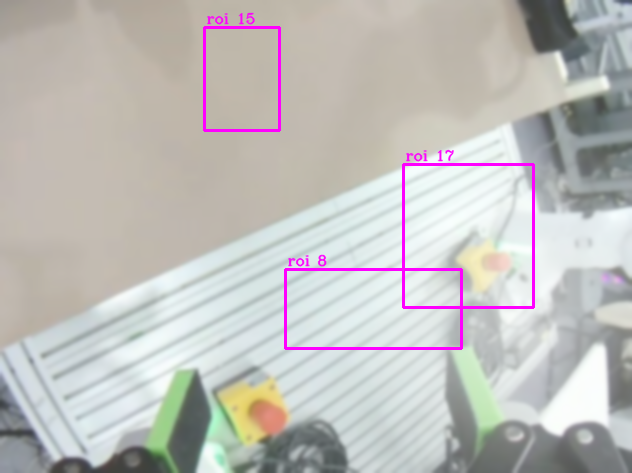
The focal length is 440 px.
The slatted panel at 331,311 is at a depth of 0.676 metres.
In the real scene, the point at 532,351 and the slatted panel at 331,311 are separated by 0.557 metres, point to point.
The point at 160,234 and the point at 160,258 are 0.023 metres apart.
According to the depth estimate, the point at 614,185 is 2.181 metres from the camera.
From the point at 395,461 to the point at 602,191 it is 2.353 metres.
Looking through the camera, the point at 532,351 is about 0.920 metres away.
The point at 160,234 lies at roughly 0.409 metres from the camera.
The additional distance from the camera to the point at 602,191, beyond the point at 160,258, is 1.911 metres.
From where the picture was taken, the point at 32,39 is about 0.334 metres away.
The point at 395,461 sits 0.752 metres from the camera.
